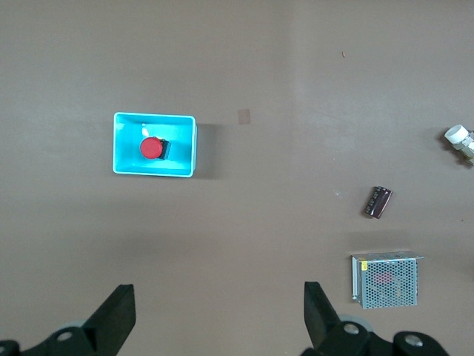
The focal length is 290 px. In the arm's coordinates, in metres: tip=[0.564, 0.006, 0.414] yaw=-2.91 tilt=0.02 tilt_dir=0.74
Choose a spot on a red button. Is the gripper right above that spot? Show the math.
Red button: pixel (152, 146)
Where the gripper would land: (237, 191)
Error right in the picture ≈ -0.145 m
Error up in the picture ≈ 0.093 m
Picture right, in the arm's axes = (cos(yaw), sin(yaw)) = (cos(-2.91), sin(-2.91)) = (-0.973, -0.230)
Picture up, in the arm's axes = (-sin(yaw), cos(yaw)) = (0.230, -0.973)
Move = error right × picture right + error up × picture up = -0.145 × (-0.973, -0.230) + 0.093 × (0.230, -0.973) = (0.162, -0.057) m
New position = tip + move = (0.564, 0.006) + (0.162, -0.057) = (0.726, -0.051) m
Length of the move = √(0.162² + (-0.057)²) = 0.172 m
Lined up (within 0.02 m)? 0.172 ≥ 0.02, so no
